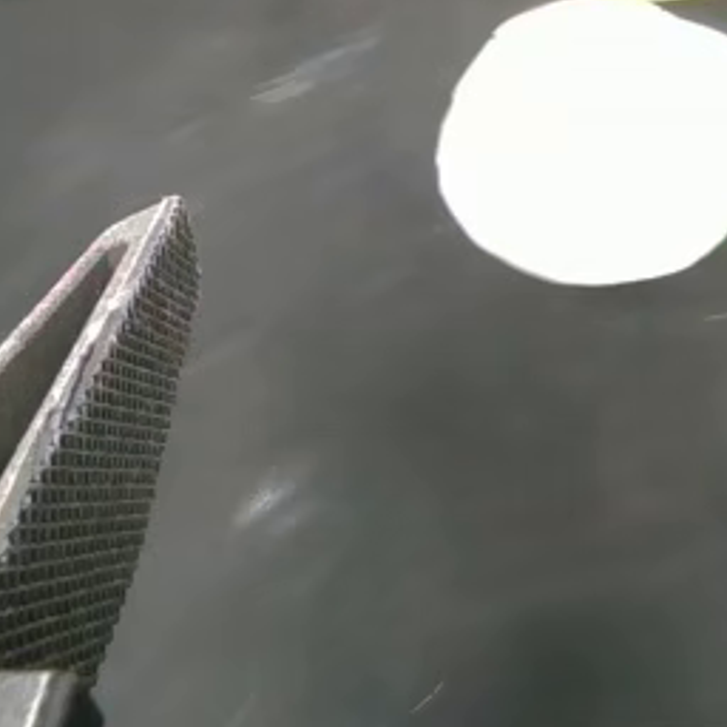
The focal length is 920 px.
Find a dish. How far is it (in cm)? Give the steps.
Pixel: (606, 137)
Edges: (549, 280), (658, 8)
Apparent span = √((658 - 549)² + (280 - 8)²) = 293 px
Physical span ≈ 11.1 cm
Distance from the camera = focal length × physical span / apparent span = 920 × 11.1 / 293 = 34.9 cm
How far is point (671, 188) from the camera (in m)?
0.340
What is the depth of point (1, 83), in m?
0.335
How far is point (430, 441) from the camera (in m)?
0.289
